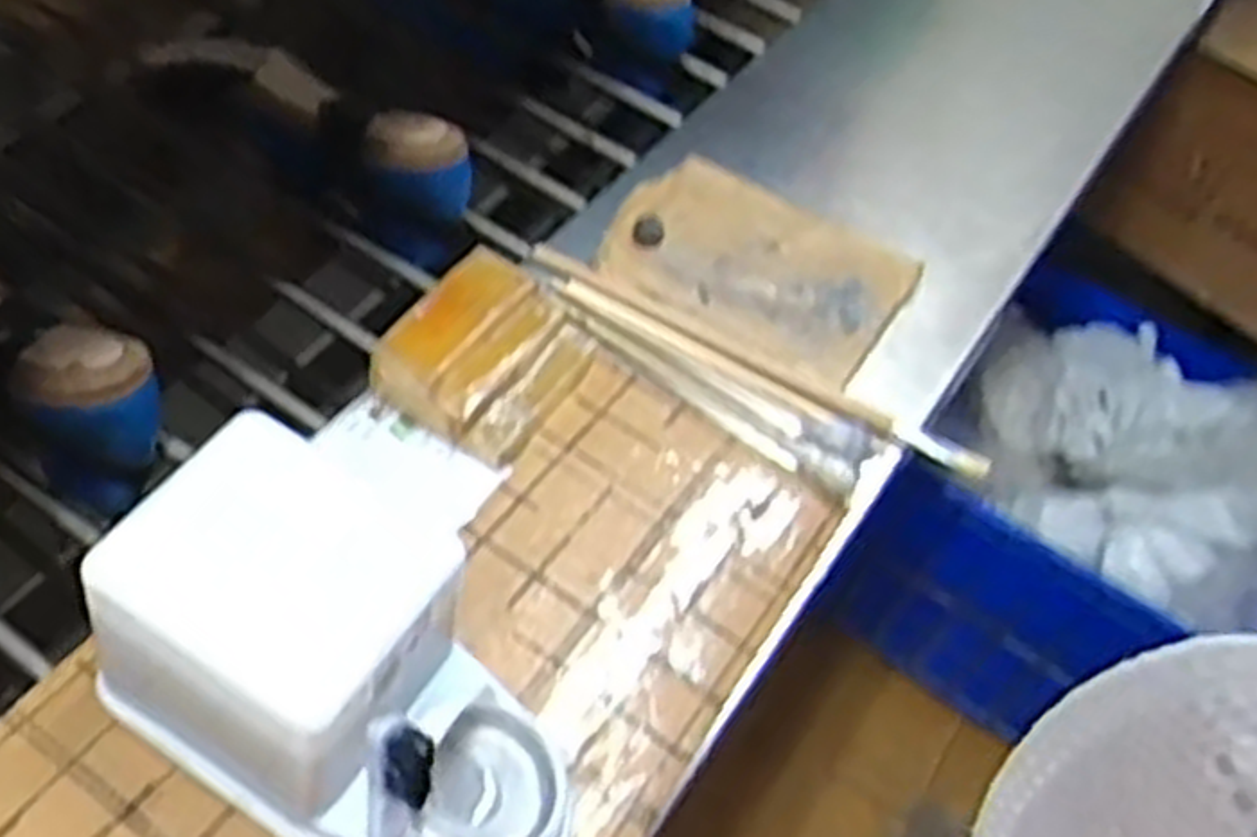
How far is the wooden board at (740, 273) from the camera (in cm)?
74.1
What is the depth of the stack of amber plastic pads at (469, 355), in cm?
64.2
